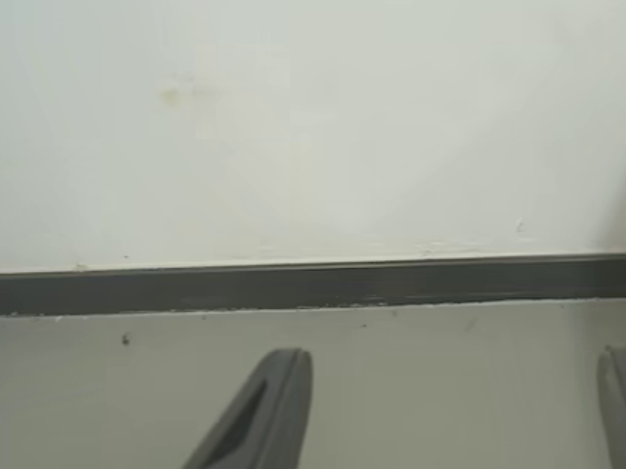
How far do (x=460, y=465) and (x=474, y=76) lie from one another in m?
0.272

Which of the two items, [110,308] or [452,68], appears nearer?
[452,68]

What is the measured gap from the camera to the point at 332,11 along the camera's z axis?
499 mm

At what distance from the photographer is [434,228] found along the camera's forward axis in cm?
58.9

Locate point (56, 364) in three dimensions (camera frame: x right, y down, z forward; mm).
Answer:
(-220, 116, 685)

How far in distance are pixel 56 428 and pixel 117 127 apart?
9.57 inches

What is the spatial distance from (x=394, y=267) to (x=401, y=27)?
0.659 ft

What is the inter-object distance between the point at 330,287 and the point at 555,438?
241 mm

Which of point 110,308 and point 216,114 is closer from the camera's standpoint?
point 216,114

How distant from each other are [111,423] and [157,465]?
0.068 meters

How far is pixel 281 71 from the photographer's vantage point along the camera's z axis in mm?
535

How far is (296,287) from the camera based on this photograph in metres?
0.653

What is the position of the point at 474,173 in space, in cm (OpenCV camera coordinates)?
(12.0, -4.7, 54.8)

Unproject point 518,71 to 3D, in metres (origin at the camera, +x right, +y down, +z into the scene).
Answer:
(0.137, -0.110, 0.492)

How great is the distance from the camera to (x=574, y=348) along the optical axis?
552 mm

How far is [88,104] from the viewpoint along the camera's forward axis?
1.931 ft

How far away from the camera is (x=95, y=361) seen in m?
0.677

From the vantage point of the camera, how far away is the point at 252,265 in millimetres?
654

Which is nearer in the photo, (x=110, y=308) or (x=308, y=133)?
(x=308, y=133)

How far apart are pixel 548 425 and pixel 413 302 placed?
0.175 m

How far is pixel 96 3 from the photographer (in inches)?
21.17
